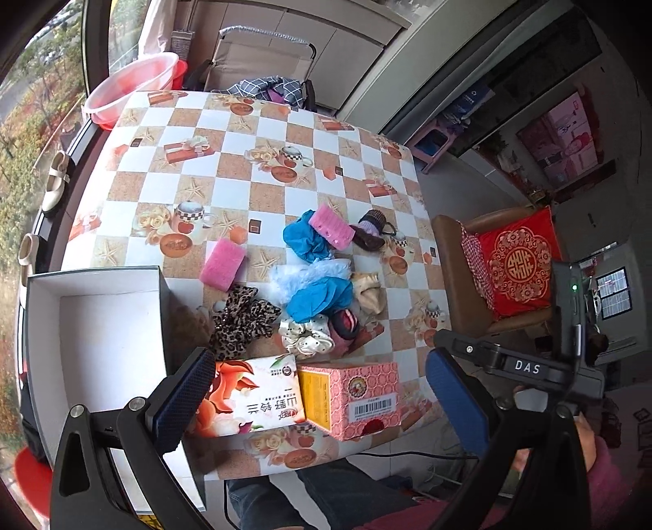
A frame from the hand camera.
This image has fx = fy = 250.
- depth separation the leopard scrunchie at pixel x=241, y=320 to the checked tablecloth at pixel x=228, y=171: 0.074 meters
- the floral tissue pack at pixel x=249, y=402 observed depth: 0.259 meters
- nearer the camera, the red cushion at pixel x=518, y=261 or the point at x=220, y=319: The point at x=220, y=319
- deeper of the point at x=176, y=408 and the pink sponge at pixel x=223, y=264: The pink sponge at pixel x=223, y=264
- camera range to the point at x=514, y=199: 2.514 meters
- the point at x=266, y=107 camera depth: 0.472 meters
